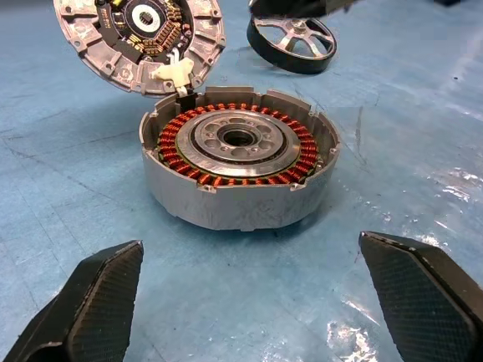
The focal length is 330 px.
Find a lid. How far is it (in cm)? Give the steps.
Location: (154, 48)
Opposite edges: (74, 48), (223, 48)
Apparent span = 223 - 74 = 149 px
Real span ~ 8.2 cm
Distance from the camera = focal length * real span / apparent span = 330 * 8.2 / 149 = 18.2 cm
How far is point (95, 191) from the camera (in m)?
0.17
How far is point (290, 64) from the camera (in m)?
0.29
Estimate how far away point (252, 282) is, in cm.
13.3
